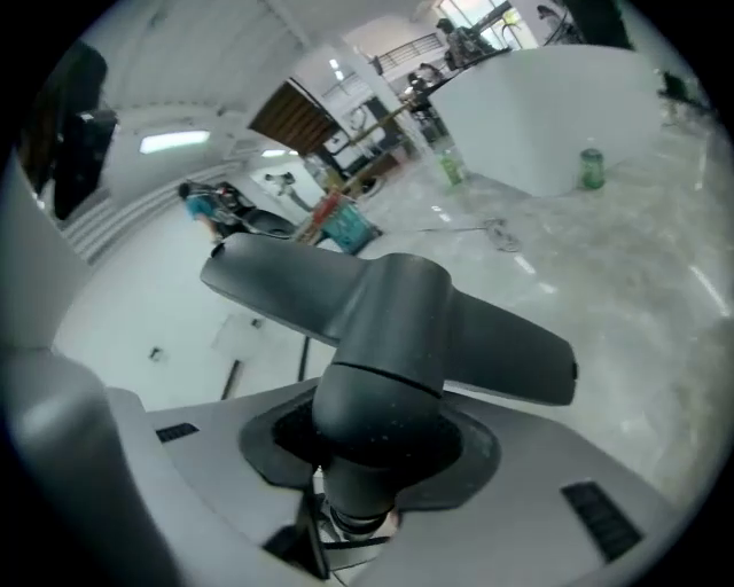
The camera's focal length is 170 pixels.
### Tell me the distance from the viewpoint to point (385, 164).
Somewhere near 2.60 m.

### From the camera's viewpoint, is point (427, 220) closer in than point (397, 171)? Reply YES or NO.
YES

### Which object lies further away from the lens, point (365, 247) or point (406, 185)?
The farther one is point (406, 185).

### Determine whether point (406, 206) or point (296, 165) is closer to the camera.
The nearer one is point (406, 206).

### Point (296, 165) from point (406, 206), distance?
Close to 5.07 m.

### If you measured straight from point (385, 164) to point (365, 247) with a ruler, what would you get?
It's about 2.38 m.

